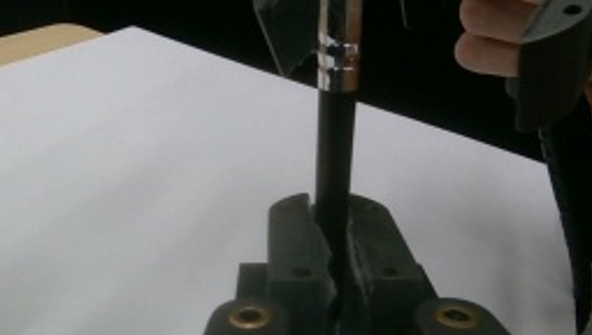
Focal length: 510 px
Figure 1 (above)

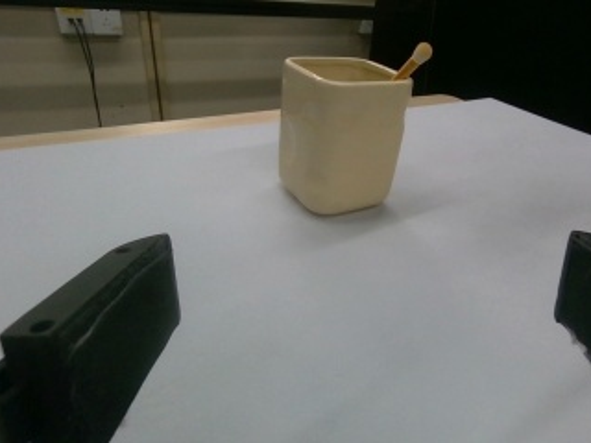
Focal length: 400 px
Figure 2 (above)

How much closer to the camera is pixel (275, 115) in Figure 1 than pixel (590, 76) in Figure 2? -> 50.3 cm
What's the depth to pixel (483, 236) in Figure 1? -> 36.5 cm
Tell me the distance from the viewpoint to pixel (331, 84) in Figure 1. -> 8.5 cm
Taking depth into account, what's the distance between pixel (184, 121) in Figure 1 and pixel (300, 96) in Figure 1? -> 14.0 cm
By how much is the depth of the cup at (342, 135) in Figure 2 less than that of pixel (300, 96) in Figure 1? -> 23.3 cm
